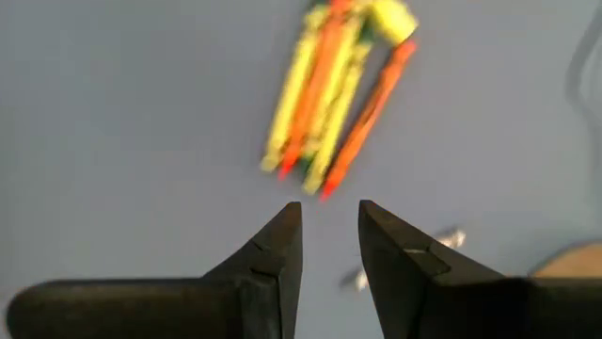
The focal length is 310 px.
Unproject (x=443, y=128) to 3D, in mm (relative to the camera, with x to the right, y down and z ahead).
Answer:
(86, -24, 183)

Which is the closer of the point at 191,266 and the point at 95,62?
the point at 95,62

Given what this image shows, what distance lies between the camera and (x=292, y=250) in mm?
79

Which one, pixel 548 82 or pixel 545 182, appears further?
pixel 545 182

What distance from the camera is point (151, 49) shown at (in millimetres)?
135

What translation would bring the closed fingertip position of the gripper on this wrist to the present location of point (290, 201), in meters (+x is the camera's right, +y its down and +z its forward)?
(-0.016, 0.000, 0.067)

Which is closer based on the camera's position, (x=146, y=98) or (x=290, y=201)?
(x=146, y=98)

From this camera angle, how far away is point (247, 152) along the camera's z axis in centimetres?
16.1

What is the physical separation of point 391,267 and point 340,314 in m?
0.16

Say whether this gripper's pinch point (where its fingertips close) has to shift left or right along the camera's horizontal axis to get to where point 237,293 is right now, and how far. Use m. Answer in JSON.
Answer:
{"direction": "left", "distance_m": 0.019}

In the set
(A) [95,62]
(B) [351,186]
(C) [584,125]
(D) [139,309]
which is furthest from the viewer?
(C) [584,125]

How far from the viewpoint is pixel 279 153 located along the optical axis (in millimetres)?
160

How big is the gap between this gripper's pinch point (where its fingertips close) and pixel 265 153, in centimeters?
6.6

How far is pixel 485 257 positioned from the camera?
0.23 metres

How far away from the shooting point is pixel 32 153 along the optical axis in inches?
5.41

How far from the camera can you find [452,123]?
0.18 m

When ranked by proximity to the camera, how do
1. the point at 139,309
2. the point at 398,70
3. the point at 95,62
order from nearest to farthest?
the point at 139,309 → the point at 95,62 → the point at 398,70

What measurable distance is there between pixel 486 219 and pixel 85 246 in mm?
253

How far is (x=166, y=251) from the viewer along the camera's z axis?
16.9cm

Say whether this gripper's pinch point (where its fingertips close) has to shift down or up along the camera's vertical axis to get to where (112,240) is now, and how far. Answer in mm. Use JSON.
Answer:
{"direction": "down", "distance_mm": 19}

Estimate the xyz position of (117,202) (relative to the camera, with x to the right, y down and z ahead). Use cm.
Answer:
(-9.3, 1.7, 15.4)

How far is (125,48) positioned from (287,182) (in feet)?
0.33

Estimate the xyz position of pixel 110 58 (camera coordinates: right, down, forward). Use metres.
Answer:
(-0.083, -0.048, 0.132)

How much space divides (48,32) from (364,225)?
14.6 centimetres

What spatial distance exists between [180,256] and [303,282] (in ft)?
0.26

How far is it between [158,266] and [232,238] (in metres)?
0.04

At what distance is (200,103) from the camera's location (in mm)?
147
